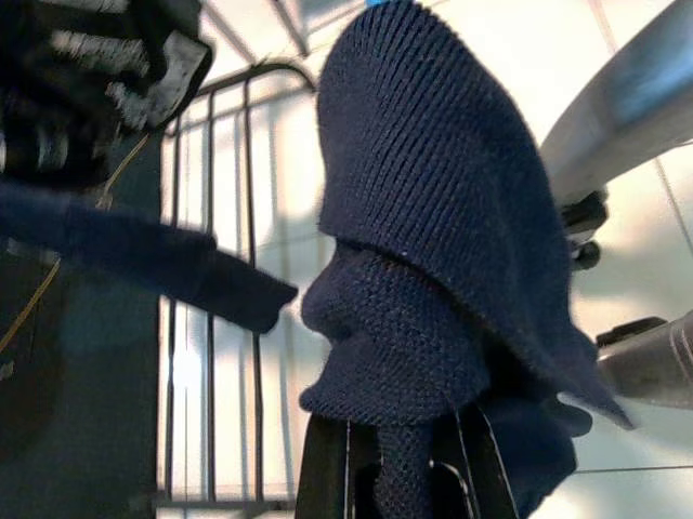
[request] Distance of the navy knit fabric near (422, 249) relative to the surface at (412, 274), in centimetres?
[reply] 0.4cm.
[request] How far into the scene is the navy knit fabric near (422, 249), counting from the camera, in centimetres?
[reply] 6.4cm.
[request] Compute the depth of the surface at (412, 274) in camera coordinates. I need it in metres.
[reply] 0.066m.
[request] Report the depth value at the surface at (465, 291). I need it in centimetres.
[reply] 6.6cm.
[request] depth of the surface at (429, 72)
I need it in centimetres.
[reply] 6.8cm.
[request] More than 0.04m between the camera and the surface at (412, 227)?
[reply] Yep.
